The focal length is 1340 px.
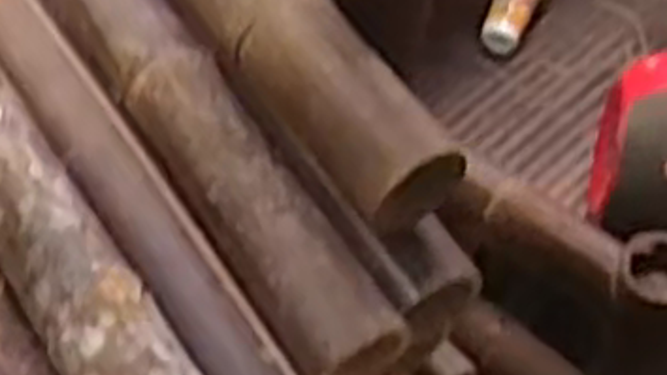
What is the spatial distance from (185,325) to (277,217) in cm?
8.9

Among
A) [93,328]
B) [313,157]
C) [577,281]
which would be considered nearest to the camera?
[93,328]

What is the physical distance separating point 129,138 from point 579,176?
74.3 centimetres

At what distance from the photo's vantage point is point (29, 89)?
0.88 meters

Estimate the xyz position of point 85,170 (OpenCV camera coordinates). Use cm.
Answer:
(-15.9, -1.1, 85.3)

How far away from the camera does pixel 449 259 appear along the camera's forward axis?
2.735 feet

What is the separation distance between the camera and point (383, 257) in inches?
31.71

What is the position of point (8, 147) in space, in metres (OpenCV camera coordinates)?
(-0.198, -0.024, 0.805)

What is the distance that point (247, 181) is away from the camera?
81.1 centimetres

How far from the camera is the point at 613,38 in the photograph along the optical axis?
1.62 m

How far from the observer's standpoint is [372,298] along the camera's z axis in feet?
2.51

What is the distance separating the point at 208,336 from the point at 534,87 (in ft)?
2.77

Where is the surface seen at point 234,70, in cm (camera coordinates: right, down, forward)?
(-6.3, -7.5, 85.3)

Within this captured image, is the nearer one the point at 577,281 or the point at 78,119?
the point at 78,119

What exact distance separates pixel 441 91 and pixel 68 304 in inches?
34.20

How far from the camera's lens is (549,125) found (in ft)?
5.03

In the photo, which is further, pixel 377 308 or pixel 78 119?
pixel 78 119

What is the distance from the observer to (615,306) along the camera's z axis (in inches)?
48.24

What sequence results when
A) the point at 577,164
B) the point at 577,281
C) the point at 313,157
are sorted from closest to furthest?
the point at 313,157
the point at 577,281
the point at 577,164

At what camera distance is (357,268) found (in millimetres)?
785

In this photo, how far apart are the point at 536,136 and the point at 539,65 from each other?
0.11m

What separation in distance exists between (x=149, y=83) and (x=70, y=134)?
6.4cm

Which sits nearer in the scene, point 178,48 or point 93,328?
point 93,328
